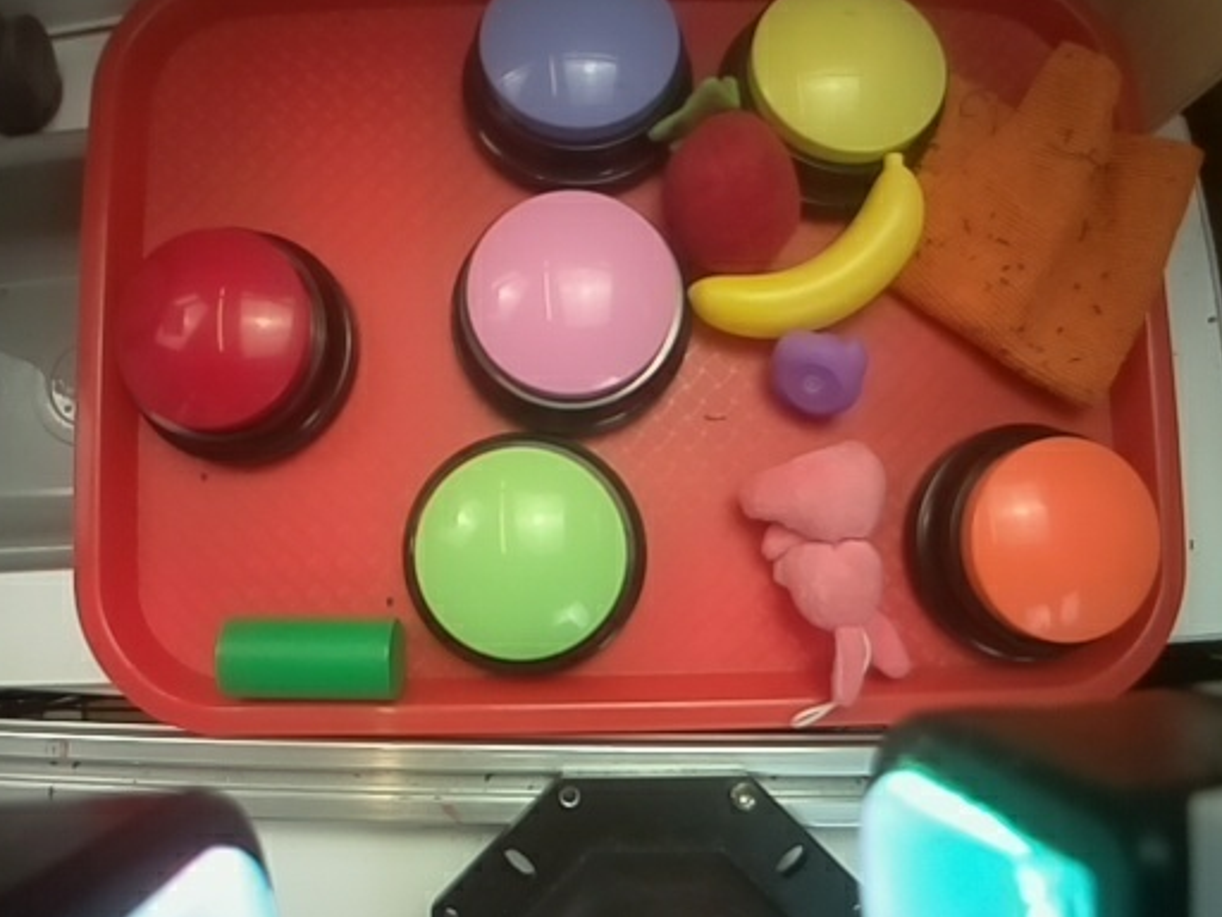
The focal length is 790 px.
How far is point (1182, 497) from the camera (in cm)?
28.2
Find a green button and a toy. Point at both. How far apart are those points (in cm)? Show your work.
Green button: at (521, 552), depth ≈ 25.9 cm
Toy: at (831, 540), depth ≈ 26.2 cm
Offset in the image plane ≈ 10.3 cm
Depth offset = 26.2 − 25.9 = 0.3 cm
Distance = √(offset in the image plane² + depth offset²) = √(10.3² + 0.3²) = 10.3 cm
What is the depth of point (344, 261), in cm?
29.6
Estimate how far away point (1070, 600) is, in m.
0.260
